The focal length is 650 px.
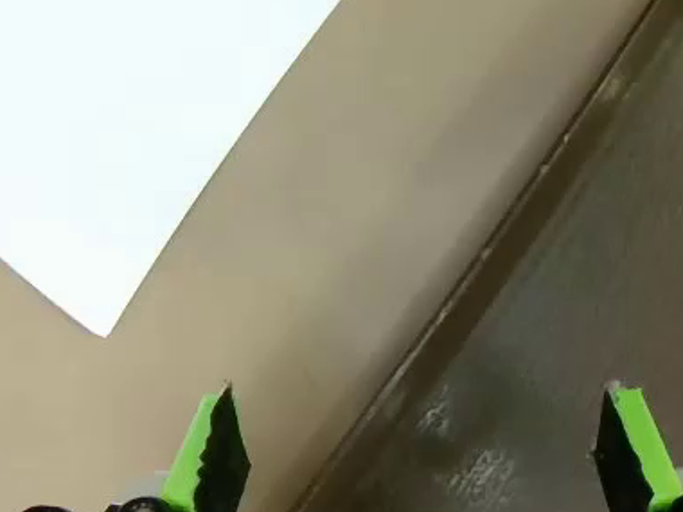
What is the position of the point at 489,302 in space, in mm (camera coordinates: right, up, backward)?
(57, -18, -245)

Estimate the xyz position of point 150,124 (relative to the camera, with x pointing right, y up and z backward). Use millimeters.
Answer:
(-80, 53, -259)

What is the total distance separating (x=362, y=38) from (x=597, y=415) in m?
0.19

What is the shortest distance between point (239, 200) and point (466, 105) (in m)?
0.10

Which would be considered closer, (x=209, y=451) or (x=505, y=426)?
(x=209, y=451)

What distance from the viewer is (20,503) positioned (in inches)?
9.43

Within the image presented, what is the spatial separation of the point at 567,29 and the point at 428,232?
0.12 meters

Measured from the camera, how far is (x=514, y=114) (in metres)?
0.26

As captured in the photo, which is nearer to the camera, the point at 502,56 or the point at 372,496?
the point at 372,496

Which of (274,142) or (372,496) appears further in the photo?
(274,142)

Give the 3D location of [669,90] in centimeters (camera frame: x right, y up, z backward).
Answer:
(14.8, 7.4, -26.2)

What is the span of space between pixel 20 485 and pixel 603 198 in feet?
0.90

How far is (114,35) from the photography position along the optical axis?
0.26m

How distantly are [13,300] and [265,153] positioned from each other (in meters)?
0.12

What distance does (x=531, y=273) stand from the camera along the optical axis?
250mm

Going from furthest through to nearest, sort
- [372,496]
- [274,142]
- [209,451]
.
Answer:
[274,142]
[372,496]
[209,451]

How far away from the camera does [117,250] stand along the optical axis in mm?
252

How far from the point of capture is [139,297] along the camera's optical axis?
0.823 feet

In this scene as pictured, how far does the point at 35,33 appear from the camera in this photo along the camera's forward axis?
10.31 inches

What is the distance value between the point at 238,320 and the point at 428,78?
12.7 cm

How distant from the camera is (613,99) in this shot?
247mm

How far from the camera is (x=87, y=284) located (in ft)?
0.82

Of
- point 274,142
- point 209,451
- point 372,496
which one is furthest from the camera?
point 274,142
